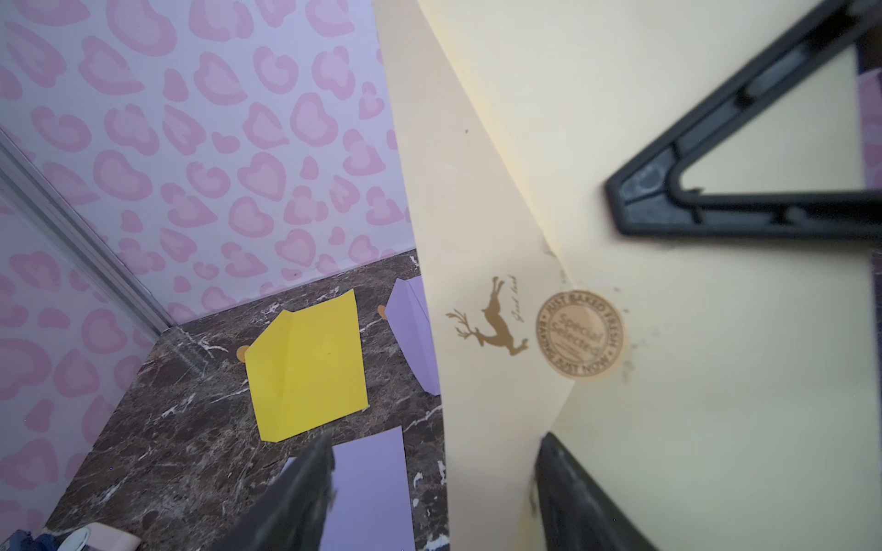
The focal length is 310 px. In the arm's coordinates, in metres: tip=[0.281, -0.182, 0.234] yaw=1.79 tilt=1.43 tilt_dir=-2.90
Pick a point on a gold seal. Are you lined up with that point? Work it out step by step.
Gold seal: pixel (598, 331)
Going straight down, the gripper lands at: (433, 454)
Error right in the image ≈ 0.049 m
Error up in the image ≈ 0.010 m
Image right, in the arm's axes = (cos(yaw), sin(yaw)) = (cos(1.79), sin(1.79)) = (-0.217, 0.976)
Image up, in the arm's axes = (-sin(yaw), cos(yaw)) = (-0.976, -0.217)
Move = error right · image right + error up · image up = 0.049 · (-0.217, 0.976) + 0.010 · (-0.976, -0.217) = (-0.020, 0.046) m
Goal = tip + move = (0.281, -0.182) + (-0.020, 0.046) = (0.261, -0.136) m
Distance to move = √((-0.020)² + 0.046²) = 0.050 m
Lined up (within 0.02 m)? 0.050 ≥ 0.02, so no
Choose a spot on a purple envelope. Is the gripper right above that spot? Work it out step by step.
Purple envelope: pixel (405, 306)
Going straight down, the gripper lands at: (433, 454)
Error right in the image ≈ -0.068 m
Error up in the image ≈ 0.305 m
Image right, in the arm's axes = (cos(yaw), sin(yaw)) = (cos(1.79), sin(1.79)) = (-0.217, 0.976)
Image up, in the arm's axes = (-sin(yaw), cos(yaw)) = (-0.976, -0.217)
Move = error right · image right + error up · image up = -0.068 · (-0.217, 0.976) + 0.305 · (-0.976, -0.217) = (-0.283, -0.133) m
Goal = tip + move = (0.281, -0.182) + (-0.283, -0.133) = (-0.002, -0.315) m
Distance to move = √((-0.283)² + (-0.133)²) = 0.313 m
Lined up (within 0.02 m)? 0.313 ≥ 0.02, so no
